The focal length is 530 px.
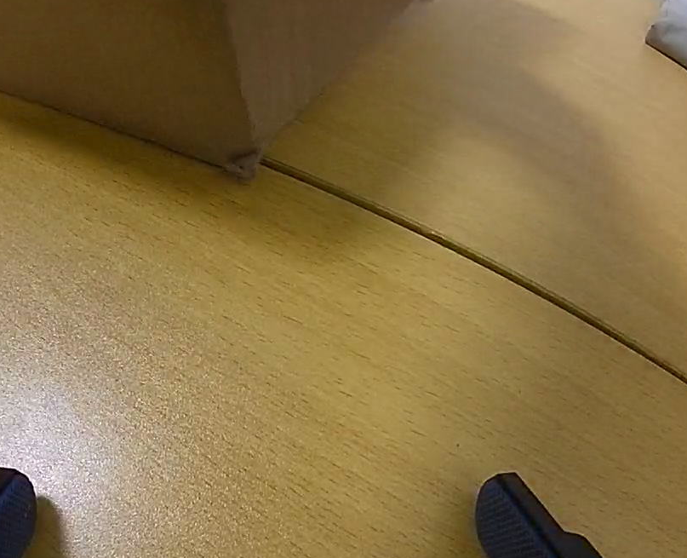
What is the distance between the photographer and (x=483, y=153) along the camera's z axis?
0.212 metres

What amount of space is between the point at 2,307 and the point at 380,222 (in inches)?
4.81

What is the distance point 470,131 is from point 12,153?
19.4cm

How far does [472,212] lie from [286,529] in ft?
0.411

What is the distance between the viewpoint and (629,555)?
4.34 inches

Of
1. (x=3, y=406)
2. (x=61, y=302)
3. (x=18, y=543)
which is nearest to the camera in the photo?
(x=18, y=543)

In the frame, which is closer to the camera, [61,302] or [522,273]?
[61,302]

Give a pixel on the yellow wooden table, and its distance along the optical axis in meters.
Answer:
[165, 370], 0.127 meters

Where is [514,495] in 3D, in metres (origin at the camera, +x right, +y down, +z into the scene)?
(0.035, 0.042, 0.095)

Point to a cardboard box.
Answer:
(114, 54)

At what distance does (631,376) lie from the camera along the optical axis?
0.487ft

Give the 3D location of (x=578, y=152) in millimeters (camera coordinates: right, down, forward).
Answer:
(114, -61, 229)

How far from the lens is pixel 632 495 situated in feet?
0.399

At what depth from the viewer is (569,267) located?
0.575ft

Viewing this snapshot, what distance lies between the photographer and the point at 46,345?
12.6cm

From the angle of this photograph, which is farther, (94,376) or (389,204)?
(389,204)

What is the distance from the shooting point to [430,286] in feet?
0.521

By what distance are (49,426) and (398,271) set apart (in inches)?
4.28

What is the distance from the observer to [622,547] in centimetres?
11.2
